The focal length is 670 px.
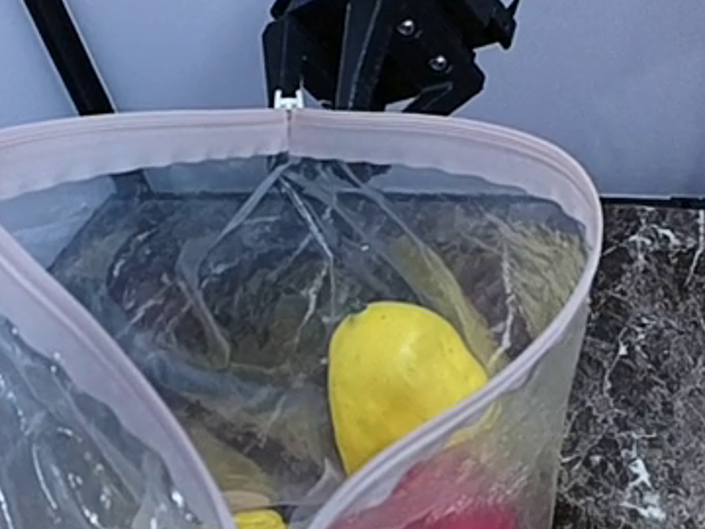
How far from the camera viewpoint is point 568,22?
1.760 feet

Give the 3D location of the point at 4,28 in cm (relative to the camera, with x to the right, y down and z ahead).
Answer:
(-37.3, -26.1, 63.2)

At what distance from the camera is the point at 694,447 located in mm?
370

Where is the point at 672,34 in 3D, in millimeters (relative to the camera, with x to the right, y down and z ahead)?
(279, -191, 510)

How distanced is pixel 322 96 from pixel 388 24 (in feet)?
0.204

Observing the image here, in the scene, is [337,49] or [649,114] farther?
[649,114]

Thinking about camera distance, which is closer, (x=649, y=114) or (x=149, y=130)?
(x=149, y=130)

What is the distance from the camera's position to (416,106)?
0.865 ft

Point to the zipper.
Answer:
(130,144)

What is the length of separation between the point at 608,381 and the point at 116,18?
1.988 feet

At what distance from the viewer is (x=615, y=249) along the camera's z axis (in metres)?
0.514

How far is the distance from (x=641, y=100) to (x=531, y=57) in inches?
4.25

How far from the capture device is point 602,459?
1.258 feet

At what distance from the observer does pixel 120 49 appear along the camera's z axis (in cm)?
70.2

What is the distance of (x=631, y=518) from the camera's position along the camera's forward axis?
0.349 meters

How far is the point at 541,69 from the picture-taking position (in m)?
0.575

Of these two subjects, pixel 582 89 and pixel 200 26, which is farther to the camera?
pixel 200 26

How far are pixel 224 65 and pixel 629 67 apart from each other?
0.406 meters
